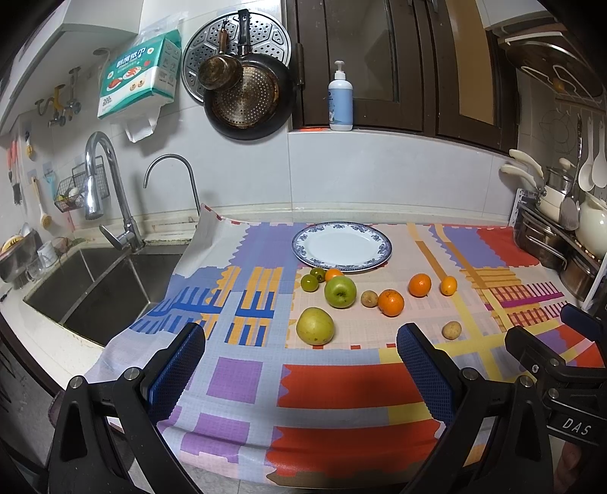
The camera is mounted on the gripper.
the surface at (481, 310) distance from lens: 31.2 cm
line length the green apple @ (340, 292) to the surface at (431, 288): 18.6 cm
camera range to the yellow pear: 27.8 cm
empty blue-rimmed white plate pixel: (374, 235)
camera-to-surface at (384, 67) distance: 44.3 cm
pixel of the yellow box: yellow box not found
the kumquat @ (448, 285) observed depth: 34.6 cm
